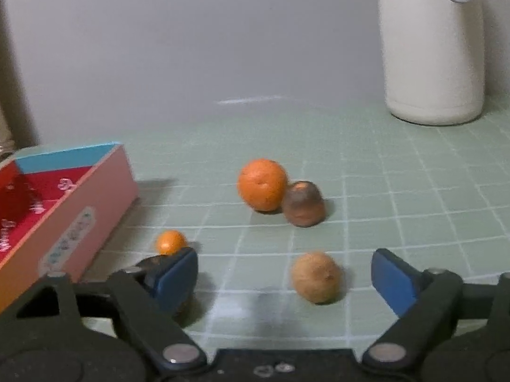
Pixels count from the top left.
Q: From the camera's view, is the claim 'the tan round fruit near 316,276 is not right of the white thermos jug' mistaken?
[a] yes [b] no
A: b
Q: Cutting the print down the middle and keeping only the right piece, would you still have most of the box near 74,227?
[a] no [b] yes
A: a
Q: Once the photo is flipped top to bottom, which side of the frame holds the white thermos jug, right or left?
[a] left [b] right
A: b
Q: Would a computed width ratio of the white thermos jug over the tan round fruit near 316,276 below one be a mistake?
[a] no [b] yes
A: b
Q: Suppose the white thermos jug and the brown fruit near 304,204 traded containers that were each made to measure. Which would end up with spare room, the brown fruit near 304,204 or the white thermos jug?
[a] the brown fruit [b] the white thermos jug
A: a
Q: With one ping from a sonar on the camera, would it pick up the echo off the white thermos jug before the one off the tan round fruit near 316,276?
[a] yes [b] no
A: b
